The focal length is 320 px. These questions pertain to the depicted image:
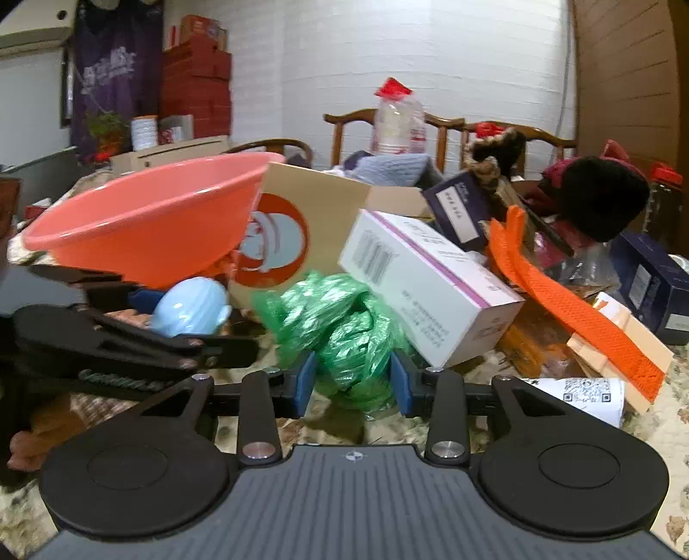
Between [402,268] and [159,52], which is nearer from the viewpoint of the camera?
[402,268]

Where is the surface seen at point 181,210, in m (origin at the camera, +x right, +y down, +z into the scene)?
(-0.143, -0.056, 0.235)

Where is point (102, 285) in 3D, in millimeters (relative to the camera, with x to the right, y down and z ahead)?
(-164, 4, 162)

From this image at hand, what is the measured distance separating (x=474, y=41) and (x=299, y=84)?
2.863 ft

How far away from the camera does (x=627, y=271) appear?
10.50 inches

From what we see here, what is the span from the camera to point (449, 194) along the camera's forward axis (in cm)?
24.3

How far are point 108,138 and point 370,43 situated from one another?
1.324m

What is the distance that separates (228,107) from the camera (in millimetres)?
1553

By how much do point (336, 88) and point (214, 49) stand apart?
2.504 feet

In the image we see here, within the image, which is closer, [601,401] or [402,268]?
[601,401]

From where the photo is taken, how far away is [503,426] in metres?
0.067

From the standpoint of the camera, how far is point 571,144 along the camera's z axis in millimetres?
961

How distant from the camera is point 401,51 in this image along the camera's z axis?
1.145 m

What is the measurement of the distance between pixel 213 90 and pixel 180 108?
22.3cm

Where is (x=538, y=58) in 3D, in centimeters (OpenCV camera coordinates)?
(79.8, -96.3, 99.0)

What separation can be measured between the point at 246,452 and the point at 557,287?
7.58 inches

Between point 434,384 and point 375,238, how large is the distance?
12.5 cm

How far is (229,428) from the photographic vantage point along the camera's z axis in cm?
15.3

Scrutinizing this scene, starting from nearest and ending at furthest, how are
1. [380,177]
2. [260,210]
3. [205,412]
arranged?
[205,412], [260,210], [380,177]

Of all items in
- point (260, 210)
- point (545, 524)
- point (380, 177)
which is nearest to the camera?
point (545, 524)

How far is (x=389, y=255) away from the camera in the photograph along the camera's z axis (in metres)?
0.196

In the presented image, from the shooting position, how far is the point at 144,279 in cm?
26.3

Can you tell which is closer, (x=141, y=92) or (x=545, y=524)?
(x=545, y=524)
